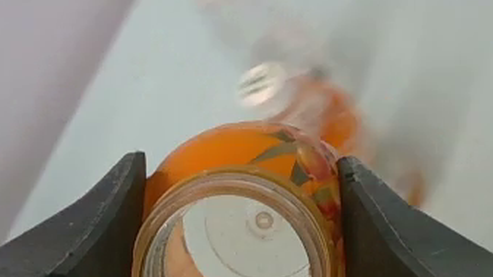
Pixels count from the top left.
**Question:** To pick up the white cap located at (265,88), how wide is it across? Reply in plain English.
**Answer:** From the image, the width of the white cap located at (265,88) is estimated at 3.3 cm.

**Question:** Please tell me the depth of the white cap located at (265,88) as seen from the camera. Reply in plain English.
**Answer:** In this image, the depth of the white cap located at (265,88) is roughly 34.0 cm.

